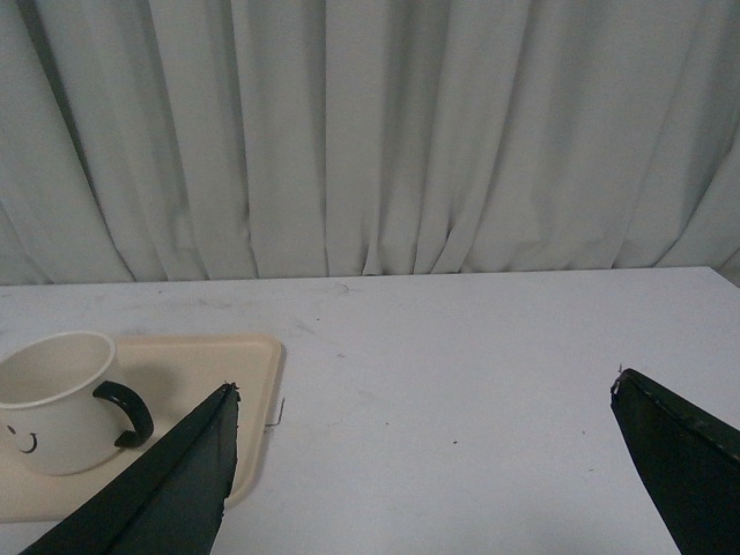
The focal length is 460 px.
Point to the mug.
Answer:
(58,402)

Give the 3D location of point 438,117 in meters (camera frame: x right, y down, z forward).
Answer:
(0.077, -0.186, 0.516)

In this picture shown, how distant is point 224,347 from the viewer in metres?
0.53

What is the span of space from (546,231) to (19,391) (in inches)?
23.95

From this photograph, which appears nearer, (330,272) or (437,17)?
(437,17)

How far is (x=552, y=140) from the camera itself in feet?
1.81

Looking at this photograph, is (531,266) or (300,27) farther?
(531,266)

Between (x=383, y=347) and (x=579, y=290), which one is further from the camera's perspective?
(x=579, y=290)

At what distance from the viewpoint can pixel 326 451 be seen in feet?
1.34

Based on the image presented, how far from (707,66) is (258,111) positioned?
50.3cm

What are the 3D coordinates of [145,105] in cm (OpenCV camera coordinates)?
(-24.5, -19.3, 49.7)

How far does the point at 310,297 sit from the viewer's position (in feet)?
2.05

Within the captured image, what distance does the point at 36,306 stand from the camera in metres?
0.61

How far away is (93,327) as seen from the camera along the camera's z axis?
571 millimetres

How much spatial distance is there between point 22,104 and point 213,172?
20.9 cm

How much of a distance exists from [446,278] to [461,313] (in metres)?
0.09

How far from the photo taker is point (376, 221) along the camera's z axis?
0.59 meters

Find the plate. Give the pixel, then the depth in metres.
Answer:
(249, 383), 0.480 metres

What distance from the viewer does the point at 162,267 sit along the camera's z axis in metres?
0.64
